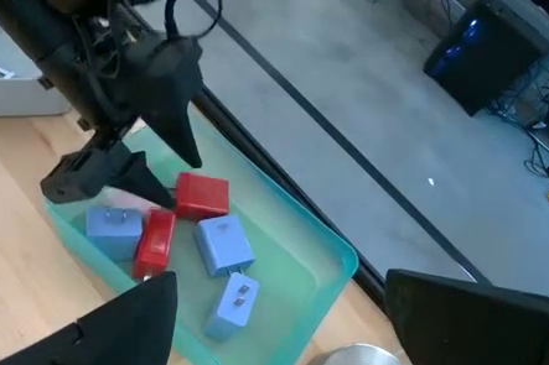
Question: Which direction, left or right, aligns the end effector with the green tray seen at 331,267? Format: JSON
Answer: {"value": "right"}

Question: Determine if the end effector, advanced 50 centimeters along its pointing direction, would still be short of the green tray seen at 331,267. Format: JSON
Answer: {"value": false}

